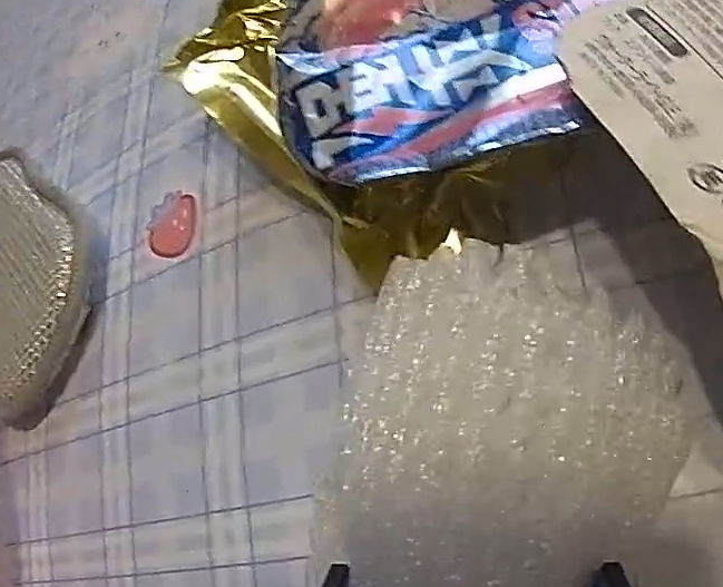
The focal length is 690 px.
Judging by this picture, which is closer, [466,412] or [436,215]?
[466,412]

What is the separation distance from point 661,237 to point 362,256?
0.077 metres

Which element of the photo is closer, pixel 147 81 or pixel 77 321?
pixel 77 321

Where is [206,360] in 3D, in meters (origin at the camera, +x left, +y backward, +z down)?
(0.049, -0.213, 0.020)

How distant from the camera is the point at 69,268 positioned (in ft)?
0.792

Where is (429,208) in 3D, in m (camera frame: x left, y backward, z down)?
(-0.016, -0.163, -0.020)

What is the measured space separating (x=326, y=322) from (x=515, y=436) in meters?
0.087

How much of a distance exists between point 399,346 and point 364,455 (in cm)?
2.1

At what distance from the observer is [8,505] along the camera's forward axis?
253mm

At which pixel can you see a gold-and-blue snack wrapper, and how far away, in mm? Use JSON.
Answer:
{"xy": [428, 41], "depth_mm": 160}

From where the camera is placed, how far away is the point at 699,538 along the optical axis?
0.416ft

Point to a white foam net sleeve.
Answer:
(497, 509)

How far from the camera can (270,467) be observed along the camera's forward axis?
18.8 centimetres

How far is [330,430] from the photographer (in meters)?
0.182

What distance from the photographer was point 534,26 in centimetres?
14.9

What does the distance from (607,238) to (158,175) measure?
0.568 ft

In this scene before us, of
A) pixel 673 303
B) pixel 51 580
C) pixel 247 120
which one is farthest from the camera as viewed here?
pixel 51 580

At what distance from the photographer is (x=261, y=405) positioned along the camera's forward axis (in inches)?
7.74

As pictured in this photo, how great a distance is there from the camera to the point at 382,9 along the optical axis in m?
0.169
